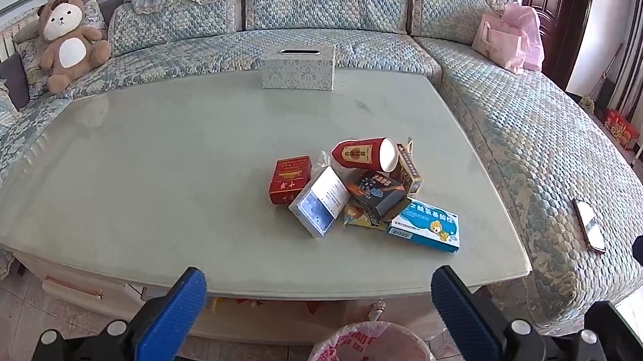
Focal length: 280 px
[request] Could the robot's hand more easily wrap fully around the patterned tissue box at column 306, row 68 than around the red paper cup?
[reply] no
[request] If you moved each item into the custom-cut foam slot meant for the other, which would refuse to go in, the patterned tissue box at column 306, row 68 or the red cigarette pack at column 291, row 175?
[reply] the patterned tissue box
